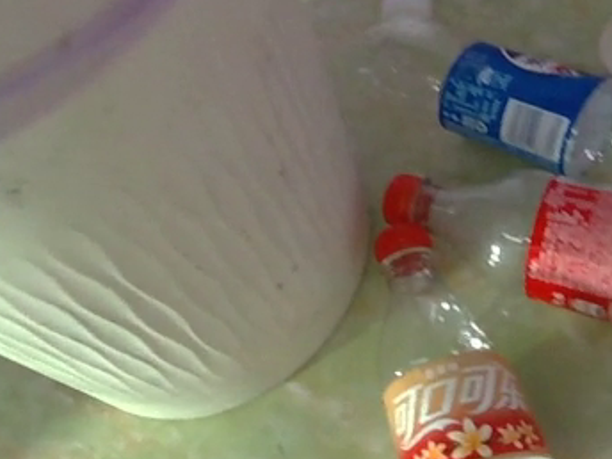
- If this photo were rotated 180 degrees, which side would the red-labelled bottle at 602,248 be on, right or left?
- Left.
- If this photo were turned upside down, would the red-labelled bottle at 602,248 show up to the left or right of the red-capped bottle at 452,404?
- Left.
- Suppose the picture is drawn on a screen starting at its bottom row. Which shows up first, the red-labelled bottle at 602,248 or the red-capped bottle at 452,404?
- The red-capped bottle.
